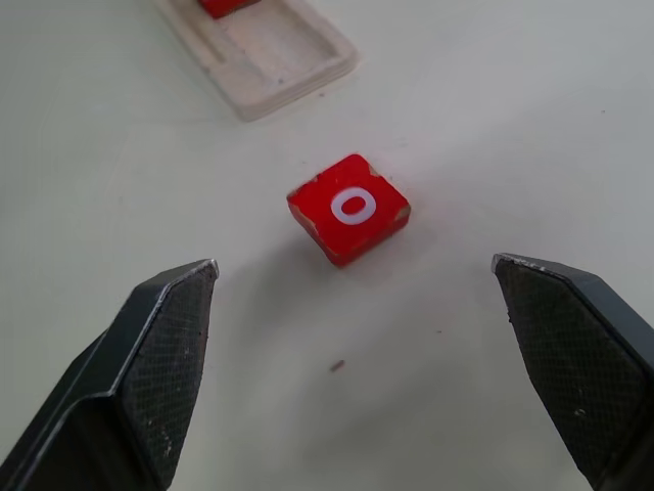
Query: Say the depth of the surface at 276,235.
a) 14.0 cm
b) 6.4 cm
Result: a) 14.0 cm
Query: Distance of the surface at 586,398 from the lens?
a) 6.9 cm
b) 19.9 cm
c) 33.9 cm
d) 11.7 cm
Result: a) 6.9 cm
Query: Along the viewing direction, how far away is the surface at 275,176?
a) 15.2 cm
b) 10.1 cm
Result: a) 15.2 cm
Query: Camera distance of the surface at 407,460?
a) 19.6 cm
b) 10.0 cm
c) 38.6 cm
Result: b) 10.0 cm
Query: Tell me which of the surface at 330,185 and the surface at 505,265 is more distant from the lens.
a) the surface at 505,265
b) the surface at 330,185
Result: b) the surface at 330,185
